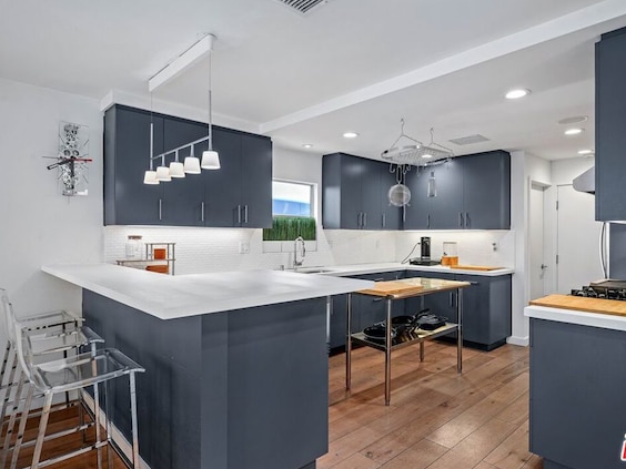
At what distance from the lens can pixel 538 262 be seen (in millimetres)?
5543

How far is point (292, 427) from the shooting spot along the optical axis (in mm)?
2084

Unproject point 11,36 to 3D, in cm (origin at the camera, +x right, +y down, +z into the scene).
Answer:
(-175, -115, 239)

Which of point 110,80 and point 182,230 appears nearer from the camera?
point 110,80

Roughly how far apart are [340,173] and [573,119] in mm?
2512

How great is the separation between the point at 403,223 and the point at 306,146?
79.2 inches

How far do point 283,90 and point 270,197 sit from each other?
1.36m

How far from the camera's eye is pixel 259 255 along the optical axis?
4.60 m

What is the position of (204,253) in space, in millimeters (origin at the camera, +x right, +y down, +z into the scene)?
(-1096, 191, 4152)

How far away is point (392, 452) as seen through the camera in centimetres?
248

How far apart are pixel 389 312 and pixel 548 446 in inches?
50.4

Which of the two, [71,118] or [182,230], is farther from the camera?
[182,230]

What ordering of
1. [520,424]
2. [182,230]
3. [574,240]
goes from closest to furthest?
[520,424]
[182,230]
[574,240]

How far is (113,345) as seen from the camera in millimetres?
2696

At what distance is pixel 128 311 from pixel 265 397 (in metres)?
1.04

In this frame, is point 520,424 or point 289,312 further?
point 520,424

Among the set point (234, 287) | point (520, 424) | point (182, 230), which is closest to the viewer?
point (234, 287)

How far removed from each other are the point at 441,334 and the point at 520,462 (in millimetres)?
1417

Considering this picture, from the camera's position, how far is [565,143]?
15.0 feet

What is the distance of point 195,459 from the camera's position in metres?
1.74

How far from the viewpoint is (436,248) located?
591 centimetres

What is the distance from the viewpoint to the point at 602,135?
6.82ft

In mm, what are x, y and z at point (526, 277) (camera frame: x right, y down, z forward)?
(2626, 532, 4965)
